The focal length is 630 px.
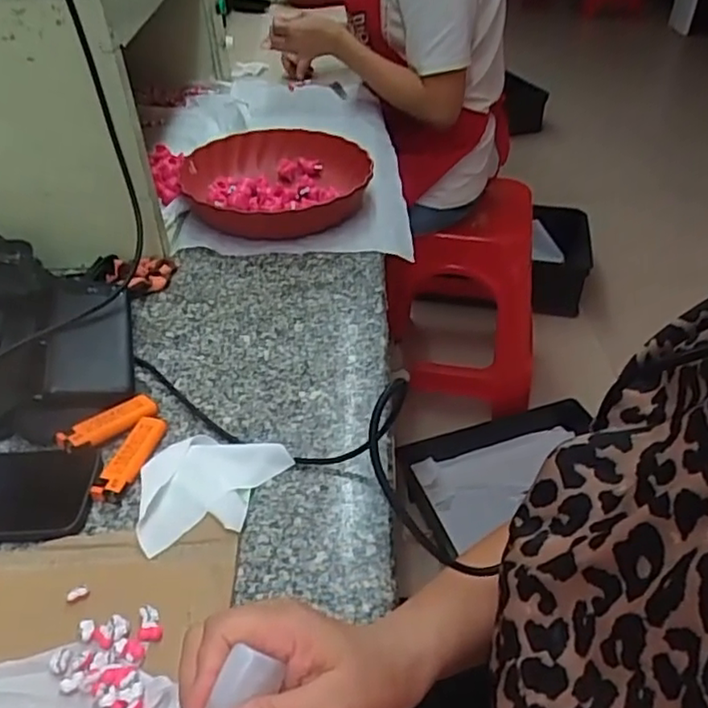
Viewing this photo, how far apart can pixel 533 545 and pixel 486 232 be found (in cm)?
109.3

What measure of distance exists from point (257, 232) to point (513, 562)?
55.4cm

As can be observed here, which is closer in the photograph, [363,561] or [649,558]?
[649,558]

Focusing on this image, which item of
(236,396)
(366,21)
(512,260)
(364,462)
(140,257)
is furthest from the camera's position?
(512,260)

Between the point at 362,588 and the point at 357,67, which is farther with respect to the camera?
the point at 357,67

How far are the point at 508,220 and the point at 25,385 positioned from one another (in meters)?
1.05

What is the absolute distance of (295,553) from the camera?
44.8 centimetres

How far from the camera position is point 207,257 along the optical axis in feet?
2.46

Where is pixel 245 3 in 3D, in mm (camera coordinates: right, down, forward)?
(-299, -969, 1738)

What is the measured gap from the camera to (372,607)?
41.6 centimetres

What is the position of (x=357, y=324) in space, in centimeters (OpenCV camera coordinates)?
(0.4, -3.0, 64.9)

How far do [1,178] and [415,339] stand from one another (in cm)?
127.6

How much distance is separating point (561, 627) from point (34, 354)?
1.594ft

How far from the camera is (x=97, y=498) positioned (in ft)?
1.57

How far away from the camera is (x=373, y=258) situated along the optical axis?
74.5cm

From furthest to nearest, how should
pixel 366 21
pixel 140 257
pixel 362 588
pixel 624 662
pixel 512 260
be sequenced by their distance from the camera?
1. pixel 512 260
2. pixel 366 21
3. pixel 140 257
4. pixel 362 588
5. pixel 624 662

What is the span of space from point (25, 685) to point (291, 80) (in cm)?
115.3

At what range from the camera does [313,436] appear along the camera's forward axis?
1.744 feet

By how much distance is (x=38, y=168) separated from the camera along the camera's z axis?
26.62 inches

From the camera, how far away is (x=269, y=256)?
748 mm

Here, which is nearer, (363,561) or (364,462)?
(363,561)

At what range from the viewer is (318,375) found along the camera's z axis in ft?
1.94

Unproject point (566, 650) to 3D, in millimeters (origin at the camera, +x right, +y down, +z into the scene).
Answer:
(89, 124, 263)
